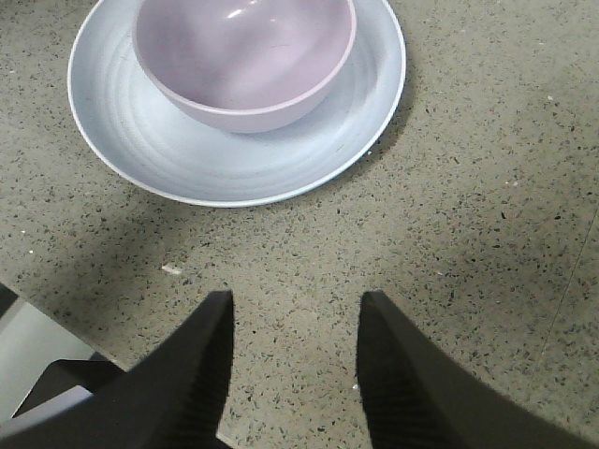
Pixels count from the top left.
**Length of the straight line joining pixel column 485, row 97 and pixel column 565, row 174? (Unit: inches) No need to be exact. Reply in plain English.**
The straight-line distance between pixel column 485, row 97 and pixel column 565, row 174 is 3 in.

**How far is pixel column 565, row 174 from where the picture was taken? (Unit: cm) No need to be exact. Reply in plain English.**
Along the camera's viewing axis, pixel column 565, row 174 is 30 cm out.

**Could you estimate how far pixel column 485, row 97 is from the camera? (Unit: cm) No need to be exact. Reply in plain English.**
In camera coordinates, pixel column 485, row 97 has a depth of 32 cm.

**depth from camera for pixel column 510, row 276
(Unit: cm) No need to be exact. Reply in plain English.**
Seen from the camera, pixel column 510, row 276 lies at a depth of 27 cm.

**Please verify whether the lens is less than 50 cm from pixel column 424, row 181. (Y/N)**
Y

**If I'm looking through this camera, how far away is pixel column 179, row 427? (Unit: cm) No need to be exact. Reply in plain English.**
Pixel column 179, row 427 sits 7 cm from the camera.

